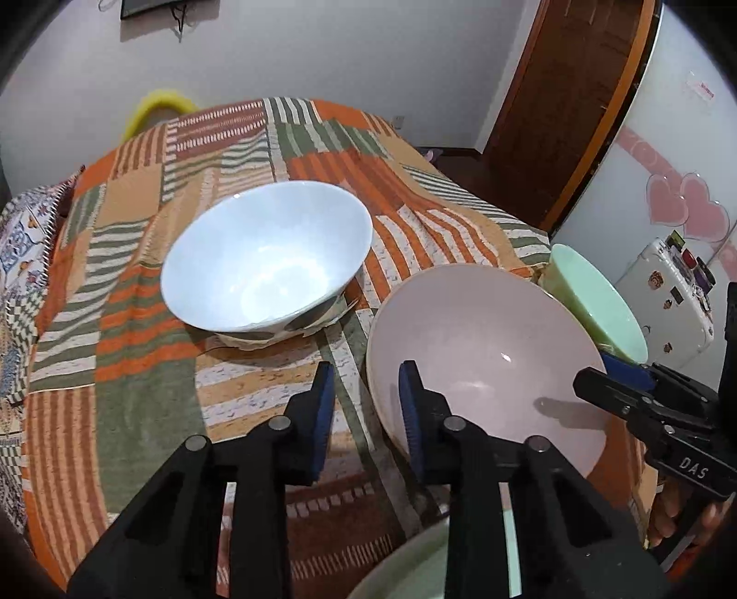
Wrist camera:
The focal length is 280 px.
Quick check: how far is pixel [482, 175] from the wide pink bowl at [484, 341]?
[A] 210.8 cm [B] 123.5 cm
[A] 210.8 cm
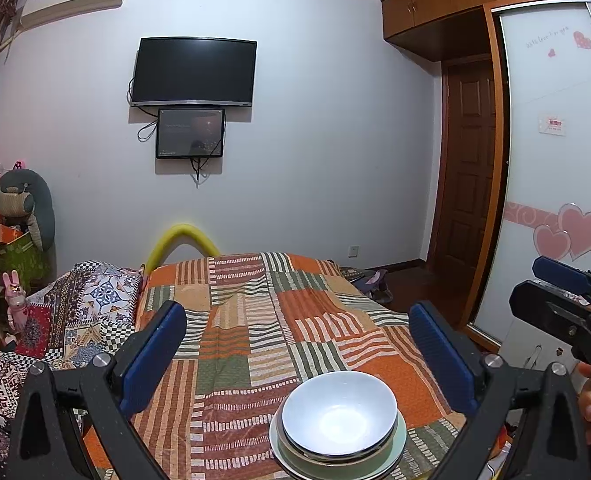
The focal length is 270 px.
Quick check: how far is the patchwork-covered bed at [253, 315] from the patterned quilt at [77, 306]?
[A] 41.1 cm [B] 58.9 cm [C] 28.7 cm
[B] 58.9 cm
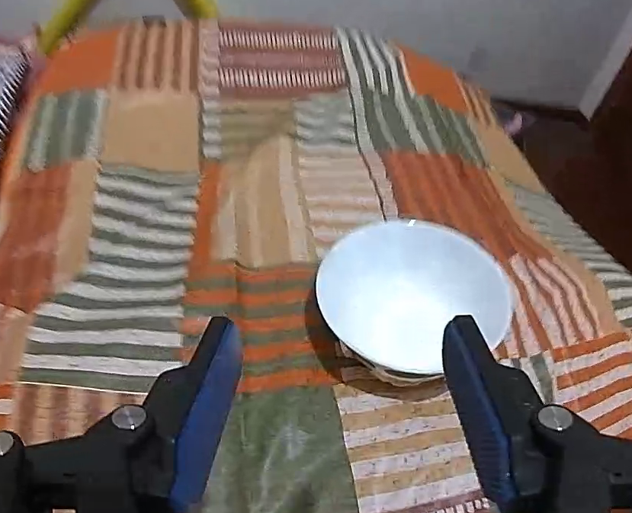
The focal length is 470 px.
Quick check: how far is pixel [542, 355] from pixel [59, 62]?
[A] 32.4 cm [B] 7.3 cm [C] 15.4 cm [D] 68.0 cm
[D] 68.0 cm
